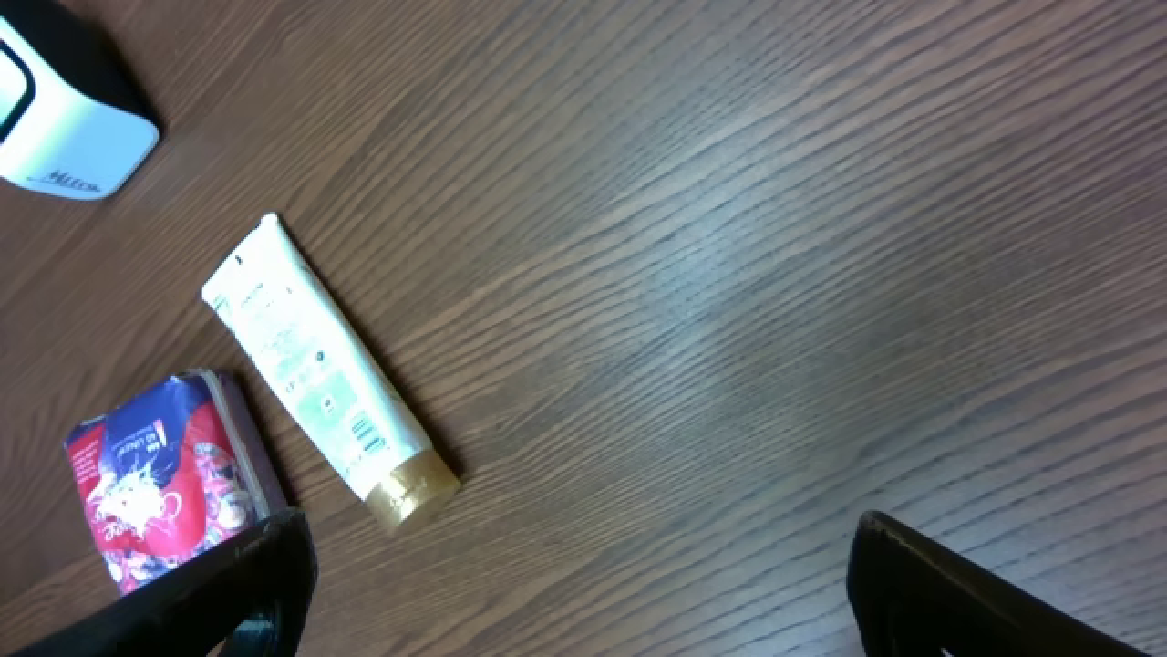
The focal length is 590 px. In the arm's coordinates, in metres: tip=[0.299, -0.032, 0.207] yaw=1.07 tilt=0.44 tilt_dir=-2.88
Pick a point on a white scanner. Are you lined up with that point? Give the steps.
White scanner: at (79, 130)
Spot straight below the gripper: (711, 348)
Offset right in the picture ≈ -0.391 m
Offset up in the picture ≈ 0.125 m
Picture right, in the arm's axes = (cos(yaw), sin(yaw)) = (cos(1.07), sin(1.07)) = (0.480, 0.877)
Picture up, in the arm's axes = (-sin(yaw), cos(yaw)) = (-0.877, 0.480)
Move = offset right × picture right + offset up × picture up = -0.391 × (0.480, 0.877) + 0.125 × (-0.877, 0.480) = (-0.297, -0.283) m
New position = tip + move = (0.299, -0.032) + (-0.297, -0.283) = (0.002, -0.315) m
Distance to move = √((-0.297)² + (-0.283)²) = 0.410 m
Lined up (within 0.02 m)? 0.410 ≥ 0.02, so no
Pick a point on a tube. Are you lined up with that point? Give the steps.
Tube: at (265, 292)
Spot straight below the gripper: (711, 348)
Offset right in the picture ≈ -0.269 m
Offset up in the picture ≈ 0.024 m
Picture right, in the arm's axes = (cos(yaw), sin(yaw)) = (cos(1.07), sin(1.07)) = (0.480, 0.877)
Picture up, in the arm's axes = (-sin(yaw), cos(yaw)) = (-0.877, 0.480)
Move = offset right × picture right + offset up × picture up = -0.269 × (0.480, 0.877) + 0.024 × (-0.877, 0.480) = (-0.150, -0.224) m
New position = tip + move = (0.299, -0.032) + (-0.150, -0.224) = (0.149, -0.256) m
Distance to move = √((-0.150)² + (-0.224)²) = 0.270 m
Lined up (within 0.02 m)? 0.270 ≥ 0.02, so no
